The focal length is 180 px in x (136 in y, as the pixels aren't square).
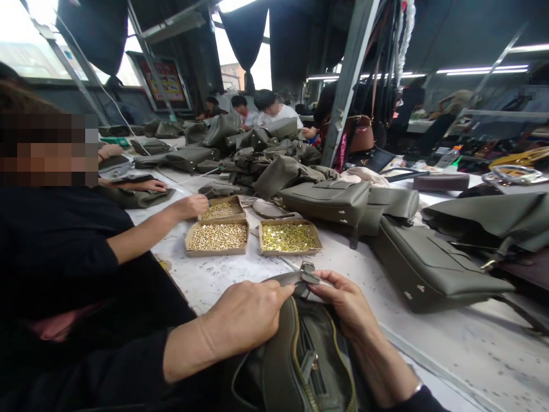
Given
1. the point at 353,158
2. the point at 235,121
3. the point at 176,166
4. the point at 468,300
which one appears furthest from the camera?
the point at 235,121

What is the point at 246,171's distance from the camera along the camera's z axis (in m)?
0.764

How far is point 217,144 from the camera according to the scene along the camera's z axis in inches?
45.99

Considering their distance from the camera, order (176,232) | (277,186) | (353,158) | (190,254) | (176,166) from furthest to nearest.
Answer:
(176,166) > (353,158) > (277,186) > (176,232) > (190,254)

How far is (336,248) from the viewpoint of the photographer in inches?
20.60

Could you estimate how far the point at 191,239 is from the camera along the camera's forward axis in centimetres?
53.2

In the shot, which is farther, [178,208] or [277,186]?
[277,186]

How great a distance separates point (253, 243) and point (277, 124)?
2.985 feet

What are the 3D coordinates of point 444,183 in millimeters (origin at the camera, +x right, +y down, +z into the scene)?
(838, -148, 849)

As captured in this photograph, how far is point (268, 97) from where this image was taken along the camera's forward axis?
5.339 ft

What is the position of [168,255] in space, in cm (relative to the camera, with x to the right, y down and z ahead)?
(-28.7, 17.7, 49.7)

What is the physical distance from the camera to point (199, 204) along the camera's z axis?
1.698 feet

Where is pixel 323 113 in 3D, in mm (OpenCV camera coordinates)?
(213, -526, 749)

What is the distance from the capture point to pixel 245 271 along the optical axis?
1.499 feet

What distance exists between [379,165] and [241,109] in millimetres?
2041

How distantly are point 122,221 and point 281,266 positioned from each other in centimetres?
52.3

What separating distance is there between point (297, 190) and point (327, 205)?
6.68 inches

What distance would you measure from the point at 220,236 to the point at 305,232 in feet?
0.863

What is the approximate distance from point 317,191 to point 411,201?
0.878 feet

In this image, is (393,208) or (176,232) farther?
(176,232)

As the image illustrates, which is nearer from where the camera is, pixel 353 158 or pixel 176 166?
pixel 353 158

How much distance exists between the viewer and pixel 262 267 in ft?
1.531

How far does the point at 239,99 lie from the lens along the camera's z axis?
2024 mm
